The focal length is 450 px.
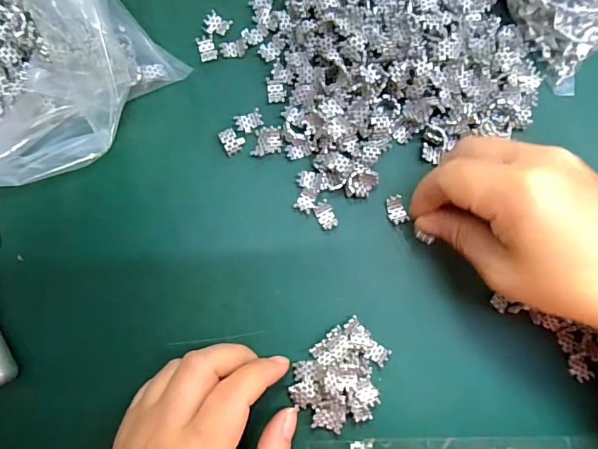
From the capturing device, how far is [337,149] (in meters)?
0.27

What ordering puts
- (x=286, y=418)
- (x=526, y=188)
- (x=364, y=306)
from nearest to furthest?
(x=526, y=188)
(x=286, y=418)
(x=364, y=306)

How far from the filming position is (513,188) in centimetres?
19.7

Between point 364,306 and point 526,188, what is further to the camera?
point 364,306

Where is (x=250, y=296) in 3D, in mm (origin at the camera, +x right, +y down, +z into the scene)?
(-30, 43, 269)

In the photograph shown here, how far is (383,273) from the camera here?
0.27 metres

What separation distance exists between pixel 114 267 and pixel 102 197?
4.3 centimetres

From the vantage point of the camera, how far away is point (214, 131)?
276 mm

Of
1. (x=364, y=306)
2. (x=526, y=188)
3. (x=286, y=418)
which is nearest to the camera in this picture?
(x=526, y=188)

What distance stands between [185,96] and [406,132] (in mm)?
140

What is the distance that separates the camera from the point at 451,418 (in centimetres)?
26.3

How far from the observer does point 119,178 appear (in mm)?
272

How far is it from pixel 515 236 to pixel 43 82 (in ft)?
0.81

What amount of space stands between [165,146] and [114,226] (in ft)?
0.19

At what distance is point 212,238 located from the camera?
10.73 inches

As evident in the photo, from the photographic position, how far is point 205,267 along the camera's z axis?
0.888 feet

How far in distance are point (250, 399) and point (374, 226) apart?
0.404 feet

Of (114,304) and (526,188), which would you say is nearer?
(526,188)

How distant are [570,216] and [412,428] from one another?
0.483ft

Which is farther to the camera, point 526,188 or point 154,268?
point 154,268

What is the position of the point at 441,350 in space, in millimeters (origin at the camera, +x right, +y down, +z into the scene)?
(84, 74, 267)

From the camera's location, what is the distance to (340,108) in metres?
0.27

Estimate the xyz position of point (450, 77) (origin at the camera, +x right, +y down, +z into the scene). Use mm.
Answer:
(90, -88, 271)
